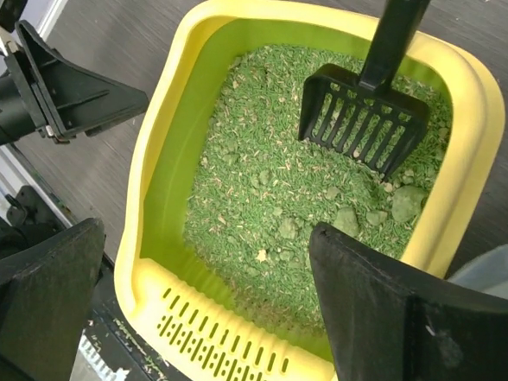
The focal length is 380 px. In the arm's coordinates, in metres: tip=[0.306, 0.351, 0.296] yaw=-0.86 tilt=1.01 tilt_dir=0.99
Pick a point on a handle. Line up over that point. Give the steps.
Handle: at (405, 9)
Going straight down, the gripper lands at: (312, 216)
Gap right in the picture ≈ 0.083 m
Gap up in the picture ≈ 0.116 m
Picture right, in the arm's axes = (cos(yaw), sin(yaw)) = (cos(-0.86), sin(-0.86)) = (0.652, -0.758)
Picture up, in the arm's axes = (-sin(yaw), cos(yaw)) = (0.758, 0.652)
Move = gap right × picture right + gap up × picture up = 0.083 × (0.652, -0.758) + 0.116 × (0.758, 0.652) = (0.142, 0.013) m
New position = tip + move = (0.306, 0.351) + (0.142, 0.013) = (0.448, 0.364) m
Distance to move = √(0.142² + 0.013²) = 0.143 m
Lined up before the move (within 0.02 m)? 0.143 ≥ 0.02, so no
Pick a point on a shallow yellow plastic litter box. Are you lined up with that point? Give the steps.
Shallow yellow plastic litter box: at (176, 301)
Going straight down, the gripper lands at: (312, 216)
Gap right in the picture ≈ -0.124 m
Gap up in the picture ≈ -0.084 m
Picture right, in the arm's axes = (cos(yaw), sin(yaw)) = (cos(-0.86), sin(-0.86)) = (0.652, -0.758)
Picture up, in the arm's axes = (-sin(yaw), cos(yaw)) = (0.758, 0.652)
Move = gap right × picture right + gap up × picture up = -0.124 × (0.652, -0.758) + (-0.084) × (0.758, 0.652) = (-0.145, 0.039) m
New position = tip + move = (0.306, 0.351) + (-0.145, 0.039) = (0.161, 0.390) m
Distance to move = √((-0.145)² + 0.039²) = 0.150 m
Lined up (within 0.02 m)? 0.150 ≥ 0.02, so no
